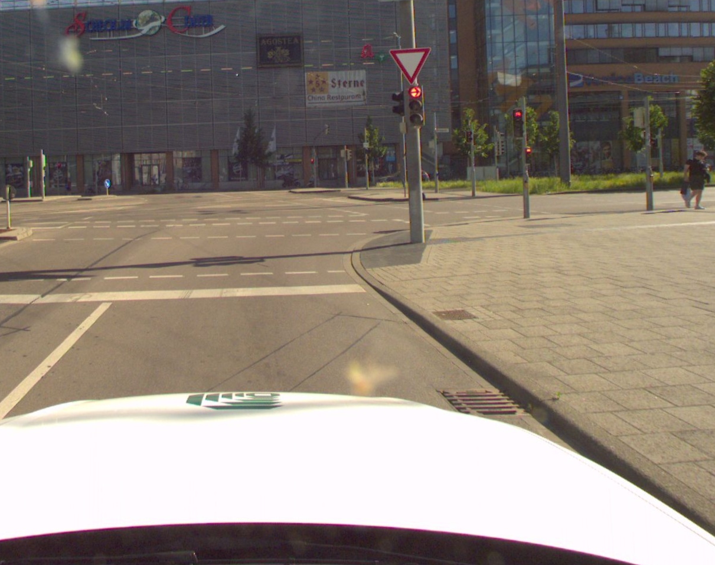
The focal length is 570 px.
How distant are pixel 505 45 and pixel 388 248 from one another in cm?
6757

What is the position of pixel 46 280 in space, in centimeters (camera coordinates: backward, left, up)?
(-779, 455, -6)

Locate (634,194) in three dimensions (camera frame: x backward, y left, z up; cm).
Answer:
(-2793, -1155, 398)

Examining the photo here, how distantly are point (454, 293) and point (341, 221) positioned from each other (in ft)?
34.7

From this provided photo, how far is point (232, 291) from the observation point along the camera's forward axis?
7.45 m

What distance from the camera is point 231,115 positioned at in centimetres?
6252

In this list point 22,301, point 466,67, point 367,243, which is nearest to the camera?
point 22,301

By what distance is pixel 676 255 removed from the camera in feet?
31.4

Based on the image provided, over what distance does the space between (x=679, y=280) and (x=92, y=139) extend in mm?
64579

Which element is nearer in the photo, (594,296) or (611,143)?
(594,296)

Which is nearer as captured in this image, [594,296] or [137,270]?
[594,296]

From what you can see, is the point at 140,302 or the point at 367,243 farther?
the point at 367,243

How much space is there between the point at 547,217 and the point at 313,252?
8.95m

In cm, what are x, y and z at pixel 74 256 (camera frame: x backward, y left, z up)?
(-1003, 531, 38)

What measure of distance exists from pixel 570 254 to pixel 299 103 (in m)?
58.0

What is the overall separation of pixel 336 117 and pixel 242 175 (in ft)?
41.4

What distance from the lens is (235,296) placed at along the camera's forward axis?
7.23 meters

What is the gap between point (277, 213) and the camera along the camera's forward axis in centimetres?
2031

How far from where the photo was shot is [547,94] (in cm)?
7128

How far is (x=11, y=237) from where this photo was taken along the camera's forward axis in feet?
39.7

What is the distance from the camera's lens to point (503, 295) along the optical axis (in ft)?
23.3

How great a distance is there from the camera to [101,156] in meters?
61.3

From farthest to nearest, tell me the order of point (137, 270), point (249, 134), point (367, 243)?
1. point (249, 134)
2. point (367, 243)
3. point (137, 270)
